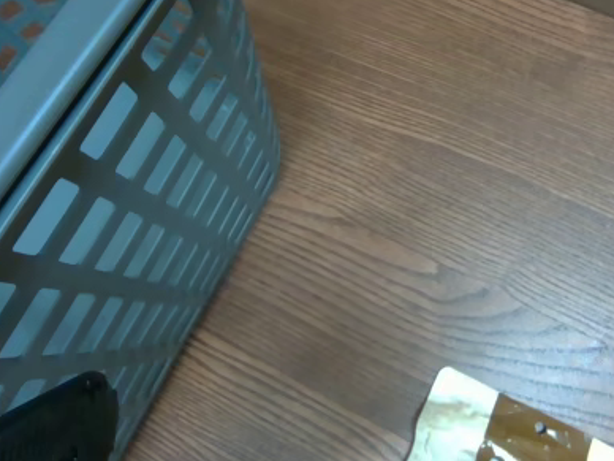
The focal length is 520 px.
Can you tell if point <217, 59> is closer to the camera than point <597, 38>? Yes
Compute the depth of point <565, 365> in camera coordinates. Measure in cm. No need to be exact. Roughly 34 cm
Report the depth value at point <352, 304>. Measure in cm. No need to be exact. Roughly 39 cm
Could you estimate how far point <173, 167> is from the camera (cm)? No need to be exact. Roughly 25 cm
